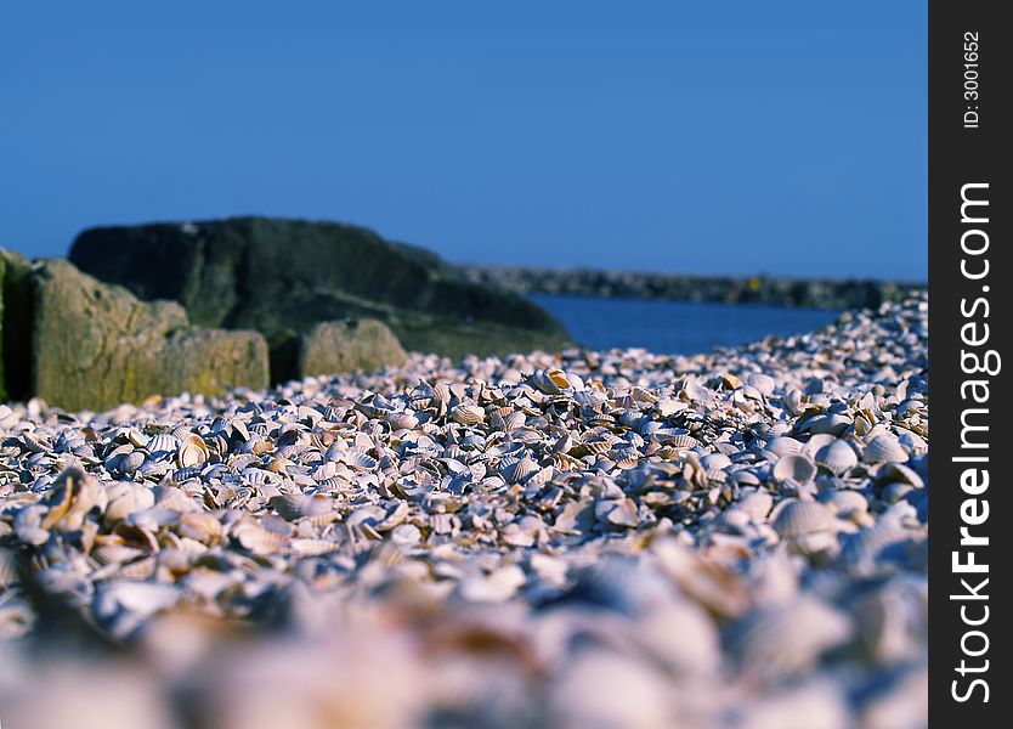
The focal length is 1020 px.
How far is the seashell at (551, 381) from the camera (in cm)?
481.1
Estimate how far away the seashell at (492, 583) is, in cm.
203.5
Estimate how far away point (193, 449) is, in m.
3.812
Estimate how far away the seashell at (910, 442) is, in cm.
338.5
